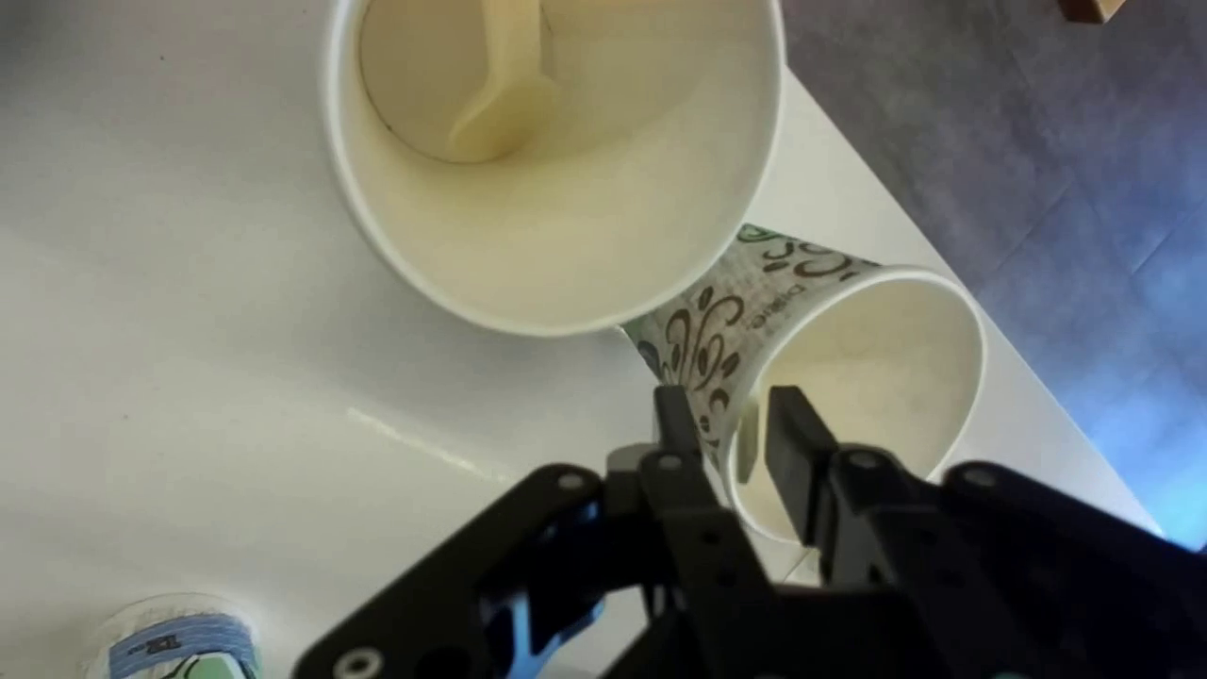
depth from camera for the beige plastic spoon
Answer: 7.6 inches
